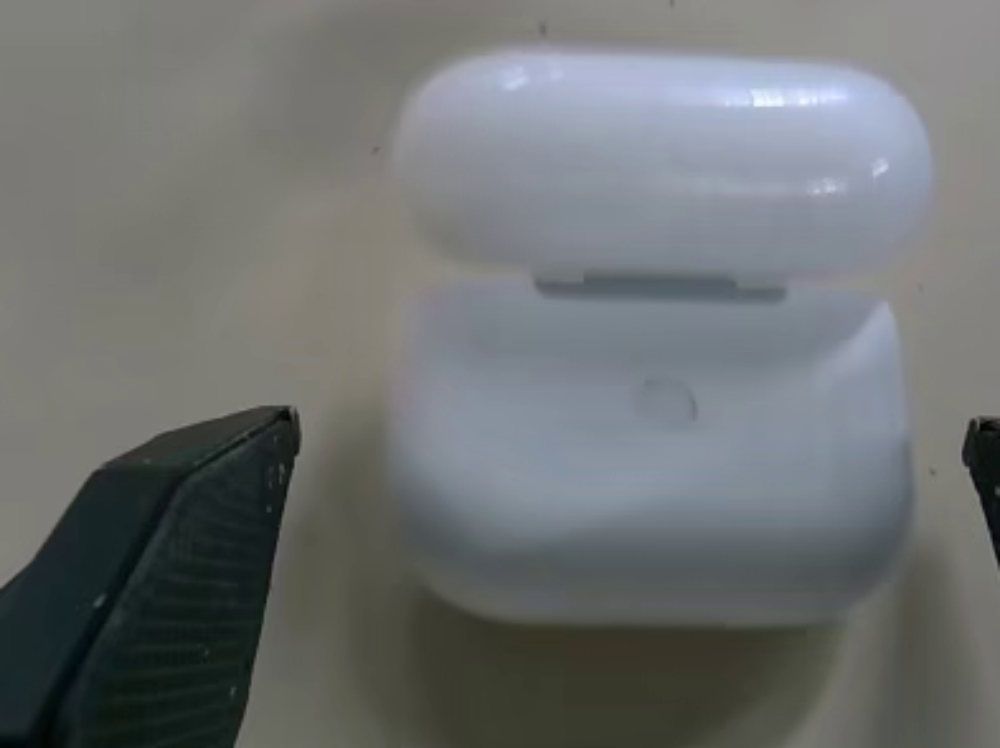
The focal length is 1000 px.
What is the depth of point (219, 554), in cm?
7.9
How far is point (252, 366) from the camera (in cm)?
11.9
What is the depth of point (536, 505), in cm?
9.3
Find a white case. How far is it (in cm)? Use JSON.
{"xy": [645, 432], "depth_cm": 9.4}
